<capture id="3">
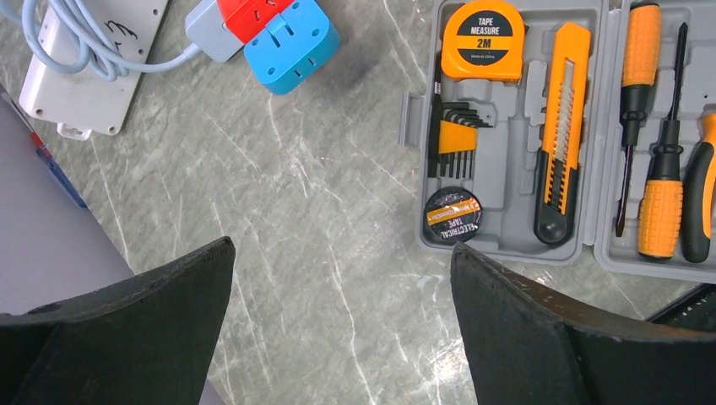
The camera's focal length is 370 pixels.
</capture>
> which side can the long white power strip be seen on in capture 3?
left
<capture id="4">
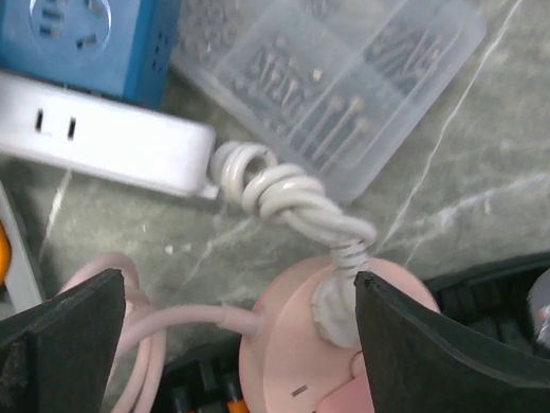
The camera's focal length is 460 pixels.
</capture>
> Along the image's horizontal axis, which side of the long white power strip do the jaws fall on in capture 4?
right
